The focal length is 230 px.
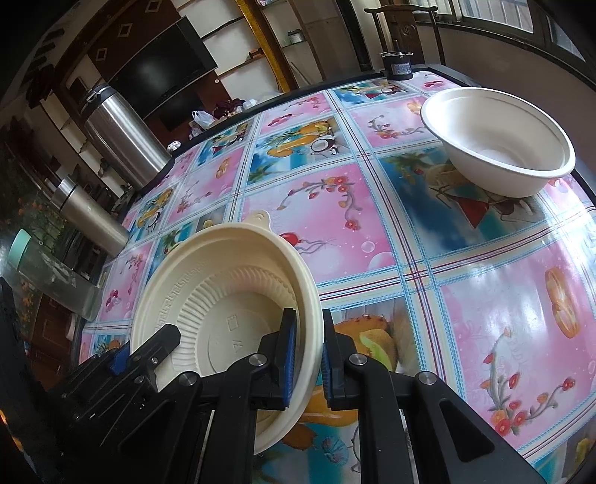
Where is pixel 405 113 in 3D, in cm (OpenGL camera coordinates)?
(13.9, 19.5, -24.7)

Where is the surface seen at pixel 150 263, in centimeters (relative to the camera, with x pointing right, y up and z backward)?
(-20.9, -0.9, -26.3)

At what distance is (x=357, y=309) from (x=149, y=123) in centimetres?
284.5

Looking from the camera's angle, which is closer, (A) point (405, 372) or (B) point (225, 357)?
(A) point (405, 372)

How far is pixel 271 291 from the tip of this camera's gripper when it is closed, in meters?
0.034

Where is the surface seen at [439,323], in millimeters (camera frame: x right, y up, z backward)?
(81, -40, -116)

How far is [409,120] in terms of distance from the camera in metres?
0.236

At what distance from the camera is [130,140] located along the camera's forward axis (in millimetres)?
353

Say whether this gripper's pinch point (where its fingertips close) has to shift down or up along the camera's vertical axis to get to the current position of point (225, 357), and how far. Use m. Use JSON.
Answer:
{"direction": "down", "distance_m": 0.038}

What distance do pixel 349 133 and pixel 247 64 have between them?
2.191 metres

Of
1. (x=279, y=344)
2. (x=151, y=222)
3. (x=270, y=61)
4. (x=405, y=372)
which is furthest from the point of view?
(x=270, y=61)

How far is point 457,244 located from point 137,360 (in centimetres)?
22.0

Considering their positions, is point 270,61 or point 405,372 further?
point 270,61

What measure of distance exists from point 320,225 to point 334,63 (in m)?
2.202

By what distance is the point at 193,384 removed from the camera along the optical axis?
0.062 m

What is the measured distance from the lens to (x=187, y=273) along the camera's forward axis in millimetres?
158

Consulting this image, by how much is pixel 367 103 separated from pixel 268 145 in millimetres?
174

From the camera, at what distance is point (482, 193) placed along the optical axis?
0.147m

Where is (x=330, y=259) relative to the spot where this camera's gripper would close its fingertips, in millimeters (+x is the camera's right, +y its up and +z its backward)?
(18, 34, -37)

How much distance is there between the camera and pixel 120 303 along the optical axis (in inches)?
9.80

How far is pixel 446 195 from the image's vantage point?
0.524ft

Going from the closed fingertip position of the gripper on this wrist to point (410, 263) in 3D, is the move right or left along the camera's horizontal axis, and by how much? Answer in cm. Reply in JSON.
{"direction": "right", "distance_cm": 7.0}

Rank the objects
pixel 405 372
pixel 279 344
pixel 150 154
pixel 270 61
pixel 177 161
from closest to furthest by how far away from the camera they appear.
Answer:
pixel 279 344
pixel 405 372
pixel 150 154
pixel 177 161
pixel 270 61

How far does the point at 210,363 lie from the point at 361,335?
113 millimetres

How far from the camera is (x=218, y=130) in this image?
468mm

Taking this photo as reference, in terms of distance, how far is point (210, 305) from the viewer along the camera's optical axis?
167mm

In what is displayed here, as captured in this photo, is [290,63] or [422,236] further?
[290,63]
